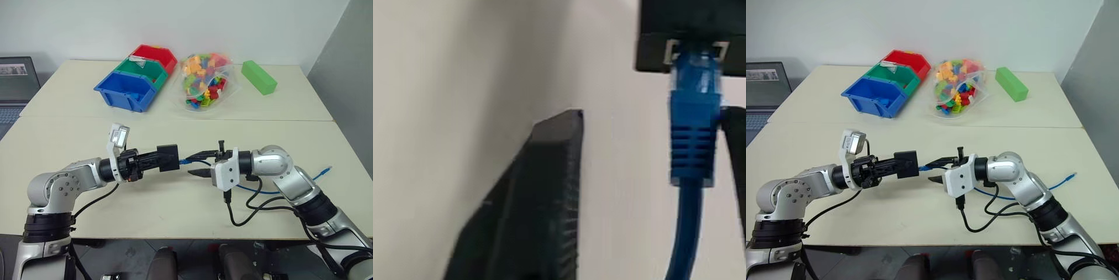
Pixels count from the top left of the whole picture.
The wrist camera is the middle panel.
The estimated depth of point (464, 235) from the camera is 7.0cm.
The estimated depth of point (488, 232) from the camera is 6.9cm.
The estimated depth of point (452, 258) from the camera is 6.8cm.
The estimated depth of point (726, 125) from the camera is 9.2cm.
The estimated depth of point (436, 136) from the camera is 19.6cm.
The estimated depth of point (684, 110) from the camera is 9.8cm.
